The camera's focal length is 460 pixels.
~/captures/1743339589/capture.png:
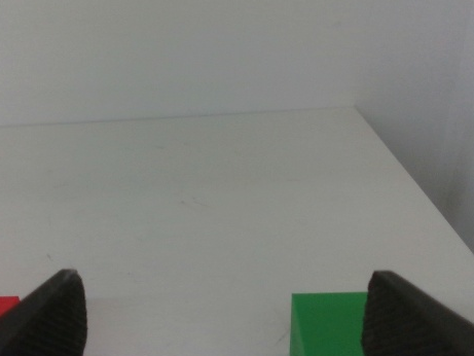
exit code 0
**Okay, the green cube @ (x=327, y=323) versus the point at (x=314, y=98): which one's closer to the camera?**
the green cube @ (x=327, y=323)

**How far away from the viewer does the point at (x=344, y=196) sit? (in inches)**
approximately 18.0 inches

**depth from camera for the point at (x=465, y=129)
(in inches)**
approximately 25.4 inches

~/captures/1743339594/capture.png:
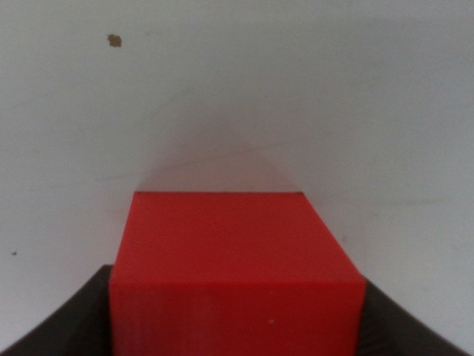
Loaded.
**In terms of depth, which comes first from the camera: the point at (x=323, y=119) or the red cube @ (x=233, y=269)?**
the red cube @ (x=233, y=269)

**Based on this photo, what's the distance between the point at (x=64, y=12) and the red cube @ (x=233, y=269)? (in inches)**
approximately 2.9 inches

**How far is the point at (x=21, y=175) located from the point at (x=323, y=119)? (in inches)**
approximately 3.3 inches

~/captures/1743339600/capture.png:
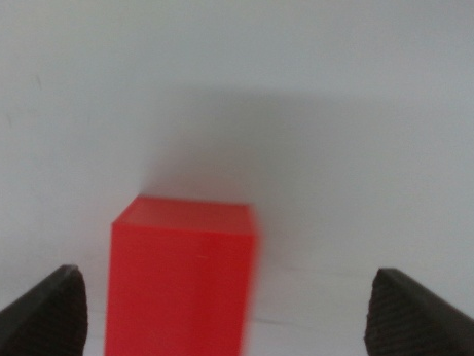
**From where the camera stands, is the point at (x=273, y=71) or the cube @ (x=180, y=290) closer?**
the cube @ (x=180, y=290)

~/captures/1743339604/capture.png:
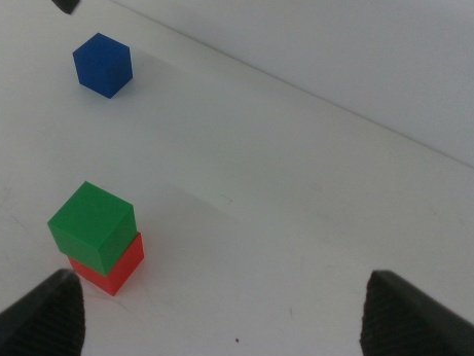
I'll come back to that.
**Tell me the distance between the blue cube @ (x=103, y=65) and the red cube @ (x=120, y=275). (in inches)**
approximately 10.4 inches

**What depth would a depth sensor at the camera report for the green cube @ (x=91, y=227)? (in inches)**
approximately 14.7 inches

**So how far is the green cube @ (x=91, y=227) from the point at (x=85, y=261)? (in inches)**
approximately 1.8 inches

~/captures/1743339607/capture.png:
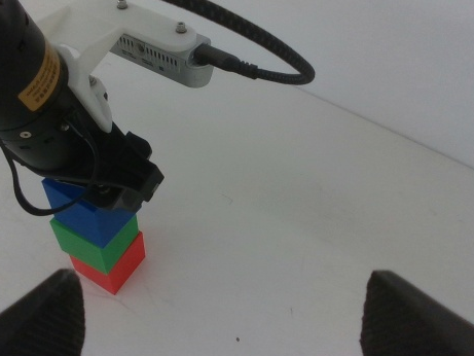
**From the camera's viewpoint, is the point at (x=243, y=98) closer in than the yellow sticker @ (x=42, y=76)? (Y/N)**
N

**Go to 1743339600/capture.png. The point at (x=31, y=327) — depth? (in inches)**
approximately 3.3 inches

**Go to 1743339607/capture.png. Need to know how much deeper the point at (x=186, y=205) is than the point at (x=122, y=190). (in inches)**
approximately 9.2 inches

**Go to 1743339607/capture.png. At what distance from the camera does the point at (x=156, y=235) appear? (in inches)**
approximately 19.2 inches

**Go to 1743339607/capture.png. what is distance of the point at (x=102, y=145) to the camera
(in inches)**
approximately 10.5 inches

